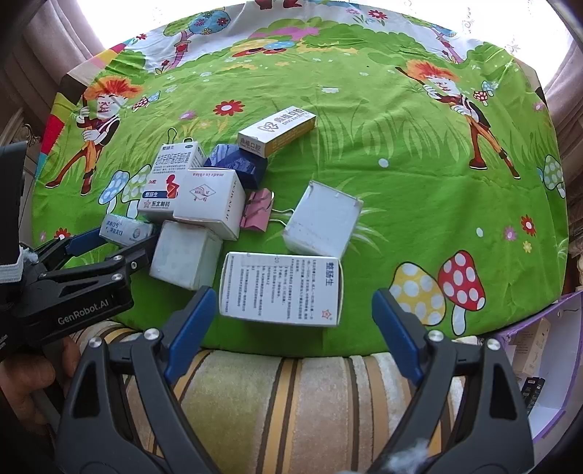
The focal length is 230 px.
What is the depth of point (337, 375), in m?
0.116
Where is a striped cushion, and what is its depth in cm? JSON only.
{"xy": [292, 401], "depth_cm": 9.8}
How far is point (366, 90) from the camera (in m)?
0.242
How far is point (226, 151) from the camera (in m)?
0.183
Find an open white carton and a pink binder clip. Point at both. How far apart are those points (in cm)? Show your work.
Open white carton: pixel (321, 222), depth ~ 14.3 cm
Pink binder clip: pixel (257, 213), depth ~ 17.0 cm
Gap in the image plane ~ 4.6 cm
Depth gap = 17.0 - 14.3 = 2.7 cm
Straight-line distance = sqrt(gap in the image plane**2 + depth gap**2) = sqrt(4.6**2 + 2.7**2) = 5.3 cm
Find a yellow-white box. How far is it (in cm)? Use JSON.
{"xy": [277, 129], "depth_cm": 17.6}
